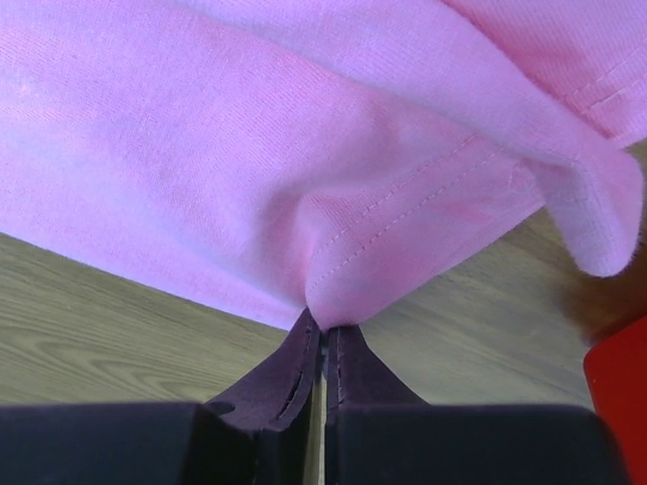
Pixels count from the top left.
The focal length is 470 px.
Q1. Which one is more distant from the lens: the surface at (194, 315) or the surface at (122, 11)?
A: the surface at (122, 11) B: the surface at (194, 315)
A1. B

Q2. Can you estimate how far the surface at (574, 49) is from the surface at (122, 11)?
A: 4 centimetres B: 9 centimetres
A2. B

Q3. Compute the norm of the vector from the surface at (313, 73) to the surface at (207, 265).
A: 48 centimetres B: 6 centimetres C: 13 centimetres D: 25 centimetres
A3. B

Q4. How far is the surface at (230, 310) to the surface at (194, 315)?
A: 3 centimetres B: 4 centimetres C: 2 centimetres
A4. C

Q5. Of the surface at (207, 265) and the surface at (574, 49), which is a longer way from the camera?
A: the surface at (207, 265) B: the surface at (574, 49)
A5. A

Q6. I need to know: is the surface at (313, 73) over 4.4 centimetres from the camera?
A: Yes B: No
A6. A

Q7. When you look at this photo, can you tell me which of the two, the surface at (200, 32) or the surface at (230, 310), is positioned farther away from the camera that took it?
A: the surface at (230, 310) B: the surface at (200, 32)
A7. A

